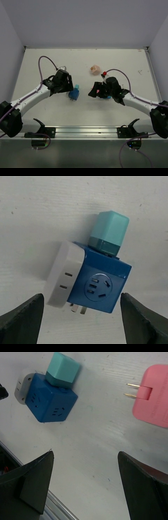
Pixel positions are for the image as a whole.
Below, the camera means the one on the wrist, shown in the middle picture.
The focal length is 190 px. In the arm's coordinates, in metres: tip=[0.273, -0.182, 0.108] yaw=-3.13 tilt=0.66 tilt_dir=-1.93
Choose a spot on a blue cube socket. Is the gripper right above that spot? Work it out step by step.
Blue cube socket: pixel (102, 280)
Going straight down, the gripper lands at: (75, 284)
Offset right in the image ≈ 0.030 m
Offset up in the image ≈ -0.002 m
Image right, in the arm's axes = (cos(yaw), sin(yaw)) = (cos(-3.13), sin(-3.13)) = (-1.000, -0.012)
Image up, in the arm's axes = (-sin(yaw), cos(yaw)) = (0.012, -1.000)
Move = offset right × image right + offset up × image up = 0.030 × (-1.000, -0.012) + (-0.002) × (0.012, -1.000) = (-0.030, 0.002) m
Goal = tip + move = (0.273, -0.182) + (-0.030, 0.002) = (0.243, -0.180) m
Length of the move = √((-0.030)² + 0.002²) = 0.030 m
Lined up (within 0.02 m)? 0.030 ≥ 0.02, so no
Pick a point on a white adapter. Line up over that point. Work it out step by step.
White adapter: pixel (62, 274)
Going straight down, the gripper lands at: (75, 284)
Offset right in the image ≈ -0.012 m
Offset up in the image ≈ 0.011 m
Image right, in the arm's axes = (cos(yaw), sin(yaw)) = (cos(-3.13), sin(-3.13)) = (-1.000, -0.012)
Image up, in the arm's axes = (-sin(yaw), cos(yaw)) = (0.012, -1.000)
Move = offset right × image right + offset up × image up = -0.012 × (-1.000, -0.012) + 0.011 × (0.012, -1.000) = (0.012, -0.011) m
Goal = tip + move = (0.273, -0.182) + (0.012, -0.011) = (0.285, -0.193) m
Length of the move = √(0.012² + (-0.011)²) = 0.016 m
Lined up before moving (within 0.02 m)? 0.016 < 0.02, so yes
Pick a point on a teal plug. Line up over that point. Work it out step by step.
Teal plug: pixel (110, 231)
Going straight down, the gripper lands at: (75, 284)
Offset right in the image ≈ 0.042 m
Offset up in the image ≈ 0.048 m
Image right, in the arm's axes = (cos(yaw), sin(yaw)) = (cos(-3.13), sin(-3.13)) = (-1.000, -0.012)
Image up, in the arm's axes = (-sin(yaw), cos(yaw)) = (0.012, -1.000)
Move = offset right × image right + offset up × image up = 0.042 × (-1.000, -0.012) + 0.048 × (0.012, -1.000) = (-0.041, -0.049) m
Goal = tip + move = (0.273, -0.182) + (-0.041, -0.049) = (0.232, -0.231) m
Length of the move = √((-0.041)² + (-0.049)²) = 0.064 m
Lined up before moving (within 0.02 m)? 0.064 ≥ 0.02, so no
